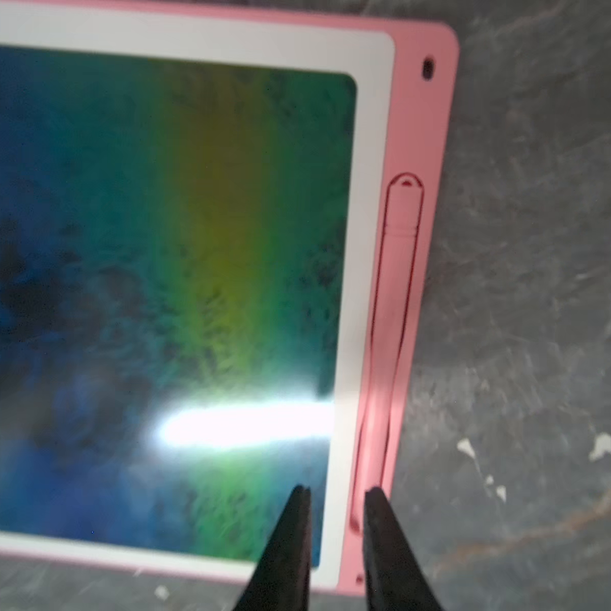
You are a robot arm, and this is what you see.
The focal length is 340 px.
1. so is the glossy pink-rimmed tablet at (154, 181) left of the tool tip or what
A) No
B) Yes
B)
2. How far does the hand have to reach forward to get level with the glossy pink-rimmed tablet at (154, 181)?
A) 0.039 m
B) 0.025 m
A)
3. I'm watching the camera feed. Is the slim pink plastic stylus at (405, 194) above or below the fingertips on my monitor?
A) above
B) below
A)
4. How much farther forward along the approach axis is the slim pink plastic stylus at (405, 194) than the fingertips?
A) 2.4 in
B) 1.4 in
B)
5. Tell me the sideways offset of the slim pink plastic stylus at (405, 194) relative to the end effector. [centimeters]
right by 1.6 cm
